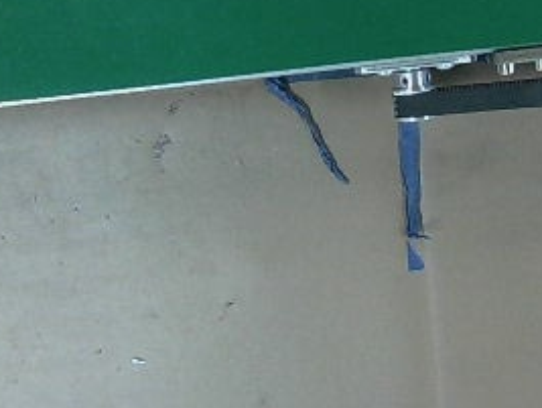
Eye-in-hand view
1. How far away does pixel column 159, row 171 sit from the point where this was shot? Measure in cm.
46.3
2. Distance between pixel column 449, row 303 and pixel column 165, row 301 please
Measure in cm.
13.9
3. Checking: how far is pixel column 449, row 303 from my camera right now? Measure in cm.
46.0
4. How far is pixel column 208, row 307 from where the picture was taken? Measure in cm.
47.3
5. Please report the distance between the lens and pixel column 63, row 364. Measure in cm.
48.5
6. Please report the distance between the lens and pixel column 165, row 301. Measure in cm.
47.4
